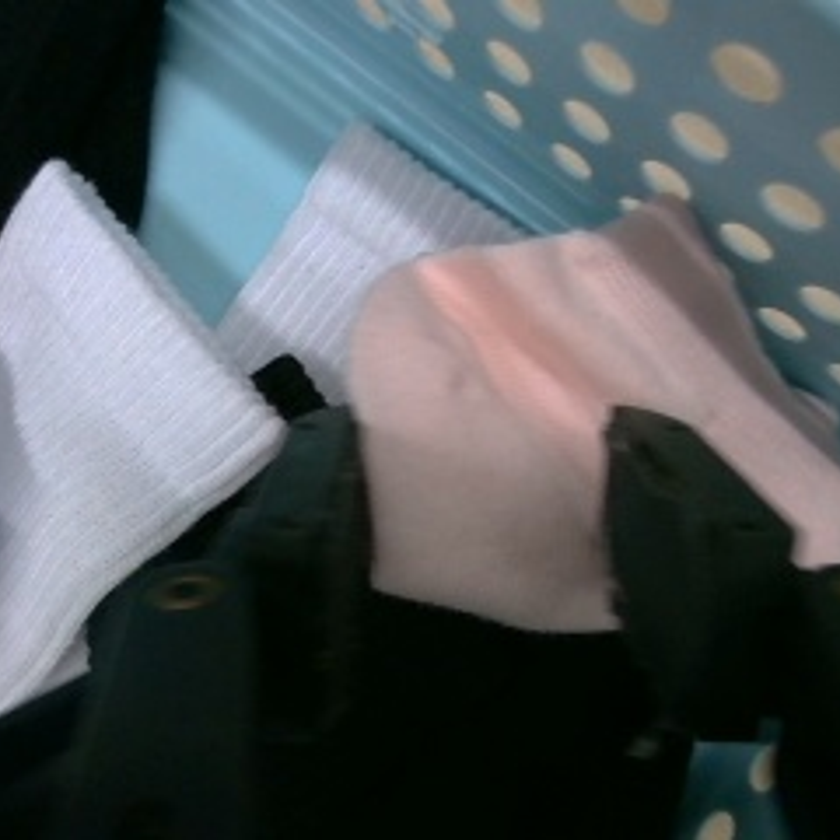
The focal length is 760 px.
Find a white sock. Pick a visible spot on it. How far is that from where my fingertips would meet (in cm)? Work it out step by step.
Where the fingertips would meet: pixel (478, 463), depth ≈ 11.2 cm
White sock: pixel (379, 215), depth ≈ 14.6 cm
Ahead = object depth - fingertip depth = 14.6 - 11.2 = 3.4 cm
Right of the fingertips ≈ -1.6 cm
Down from the fingertips ≈ -4.6 cm
Distance = sqrt(ahead^2 + right^2 + down^2) = sqrt(3.4^2 + (-1.6)^2 + (-4.6)^2) = 5.9 cm
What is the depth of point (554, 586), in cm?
9.3
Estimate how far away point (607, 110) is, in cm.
10.9
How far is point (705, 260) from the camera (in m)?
0.116
